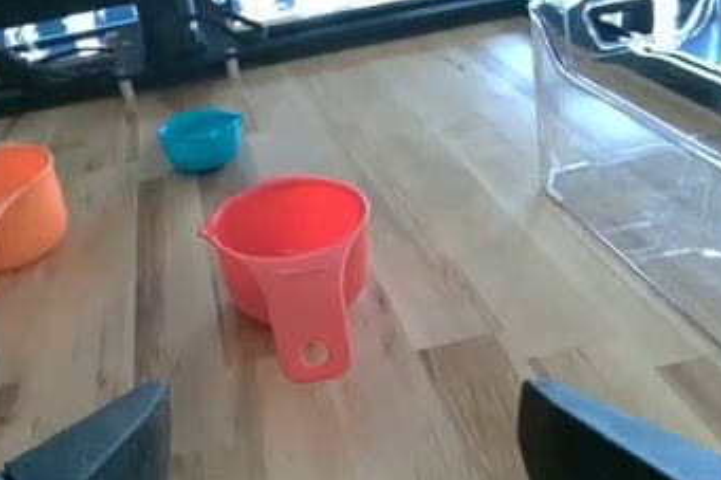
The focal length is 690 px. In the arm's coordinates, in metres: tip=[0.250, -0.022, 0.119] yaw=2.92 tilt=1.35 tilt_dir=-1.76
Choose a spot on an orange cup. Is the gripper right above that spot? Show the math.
Orange cup: pixel (9, 223)
Going straight down, the gripper lands: below the picture
Offset right in the picture ≈ -0.190 m
Offset up in the picture ≈ 0.281 m
Picture right, in the arm's axes = (cos(yaw), sin(yaw)) = (cos(2.92), sin(2.92)) = (-0.976, 0.220)
Picture up, in the arm's axes = (-sin(yaw), cos(yaw)) = (-0.220, -0.976)
Move = offset right × picture right + offset up × picture up = -0.190 × (-0.976, 0.220) + 0.281 × (-0.220, -0.976) = (0.124, -0.316) m
Target = tip + move = (0.250, -0.022) + (0.124, -0.316) = (0.374, -0.338) m
Length of the move = √(0.124² + (-0.316)²) = 0.339 m
Lined up (within 0.02 m)? 0.339 ≥ 0.02, so no
